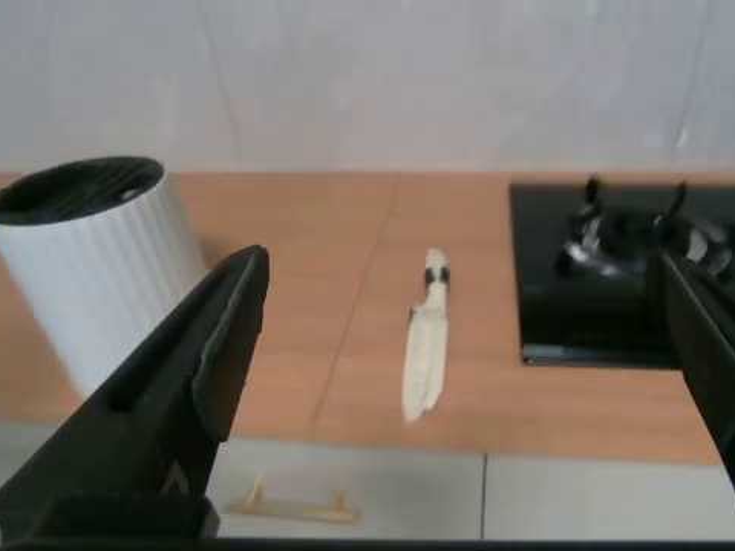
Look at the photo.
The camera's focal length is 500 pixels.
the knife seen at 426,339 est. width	4.2 cm
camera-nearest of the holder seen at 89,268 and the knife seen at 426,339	the holder
